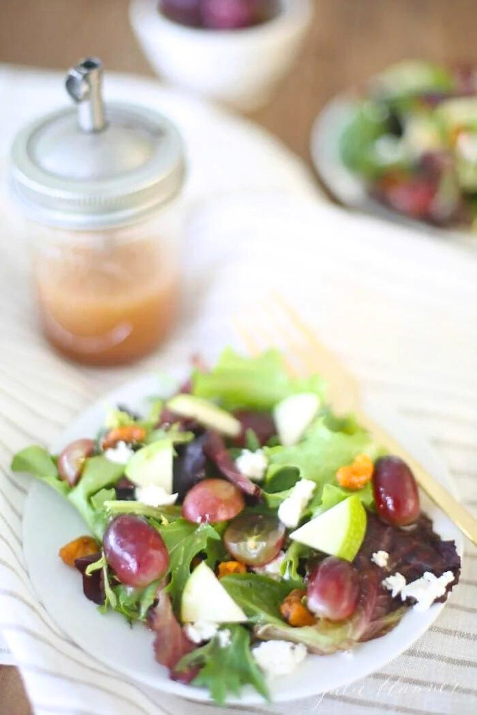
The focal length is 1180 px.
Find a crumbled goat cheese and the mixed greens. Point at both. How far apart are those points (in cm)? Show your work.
Crumbled goat cheese: pixel (419, 588), depth ≈ 43.9 cm
Mixed greens: pixel (247, 524), depth ≈ 45.6 cm
Offset across the image ≈ 6.7 cm
Depth offset = 45.6 - 43.9 = 1.7 cm
Straight-line distance = sqrt(offset across the image^2 + depth offset^2) = sqrt(6.7^2 + 1.7^2) = 6.9 cm
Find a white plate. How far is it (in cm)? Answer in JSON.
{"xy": [137, 639], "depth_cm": 43.0}
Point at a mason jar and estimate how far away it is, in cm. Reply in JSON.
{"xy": [101, 221], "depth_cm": 54.5}
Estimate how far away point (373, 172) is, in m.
0.709
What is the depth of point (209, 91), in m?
0.758
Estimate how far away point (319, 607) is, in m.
0.423
